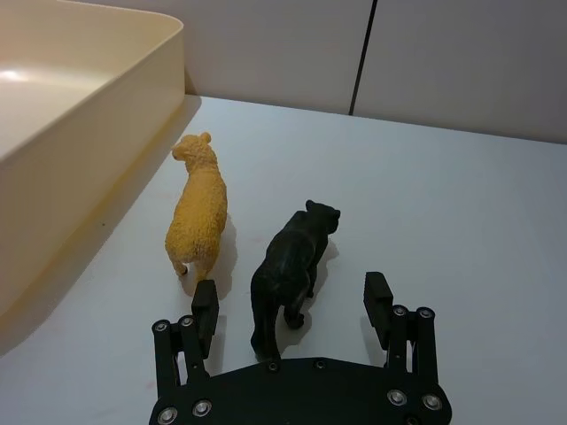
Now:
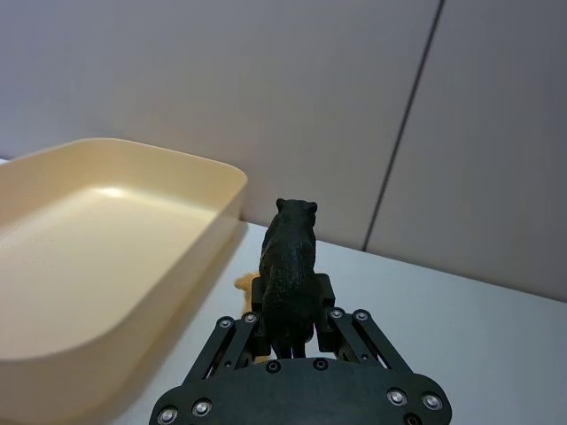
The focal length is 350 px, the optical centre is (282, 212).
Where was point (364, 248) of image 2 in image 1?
[350, 112]
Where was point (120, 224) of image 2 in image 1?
[24, 113]
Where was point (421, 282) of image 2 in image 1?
[423, 144]
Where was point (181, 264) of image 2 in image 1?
[74, 129]
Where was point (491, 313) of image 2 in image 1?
[511, 170]
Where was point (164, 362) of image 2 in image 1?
[84, 271]
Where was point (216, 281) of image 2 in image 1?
[158, 165]
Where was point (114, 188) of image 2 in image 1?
[14, 70]
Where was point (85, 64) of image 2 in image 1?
out of view
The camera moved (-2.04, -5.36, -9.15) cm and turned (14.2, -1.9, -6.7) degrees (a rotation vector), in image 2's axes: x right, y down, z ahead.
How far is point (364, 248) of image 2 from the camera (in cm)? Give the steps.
Same point in image 1: (350, 112)
Lens distortion: small
With the camera's turn undone = (350, 112) rotated by (-14.2, 1.9, 6.7) degrees = (365, 210)
Shift in y = 210 - 248 = -38 px
Pixels from centre = 210 - 212 = -2 px
Depth = (focal length · move down - pixels from centre · move ahead) / shift = (350 · (-5.36) - (-2) · (-9.15)) / (-38) = (-1876 - 18.3) / (-38) = -1894.3 / (-38) = 49.9 cm
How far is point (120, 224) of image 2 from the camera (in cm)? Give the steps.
Same point in image 1: (24, 113)
Lens distortion: small
With the camera's turn undone = (24, 113) rotated by (-14.2, 1.9, 6.7) degrees = (60, 177)
Shift in x = 60 - 120 = -60 px
Pixels from centre = 60 - 282 = -222 px
Depth = (focal length · move right - pixels from centre · move ahead) / shift = (350 · (-2.04) - (-222) · (-9.15)) / (-60) = (-714 - 2031.3) / (-60) = -2745.3 / (-60) = 45.8 cm
